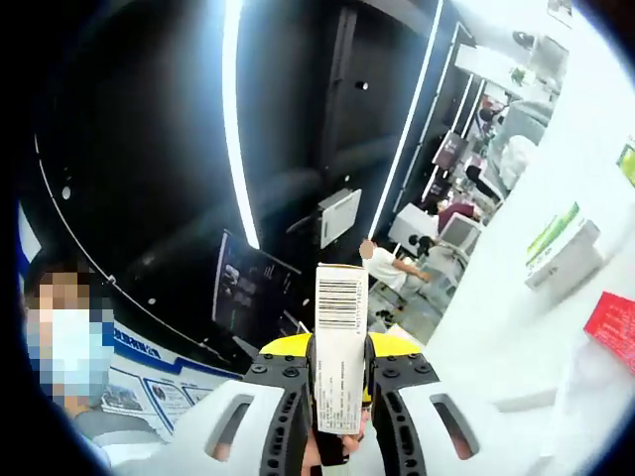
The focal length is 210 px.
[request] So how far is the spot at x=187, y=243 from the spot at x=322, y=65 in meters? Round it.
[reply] ~2.7 m
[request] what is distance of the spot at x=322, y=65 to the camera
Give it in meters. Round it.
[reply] ~1.9 m
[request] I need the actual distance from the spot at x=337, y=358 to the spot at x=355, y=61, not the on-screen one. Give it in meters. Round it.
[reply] ~3.2 m
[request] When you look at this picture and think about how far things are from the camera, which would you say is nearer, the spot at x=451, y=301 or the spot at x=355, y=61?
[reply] the spot at x=451, y=301
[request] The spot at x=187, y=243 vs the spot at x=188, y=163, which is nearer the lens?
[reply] the spot at x=188, y=163
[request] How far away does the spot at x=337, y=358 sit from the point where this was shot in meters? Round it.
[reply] ~0.1 m
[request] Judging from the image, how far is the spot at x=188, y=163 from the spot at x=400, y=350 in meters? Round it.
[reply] ~2.3 m
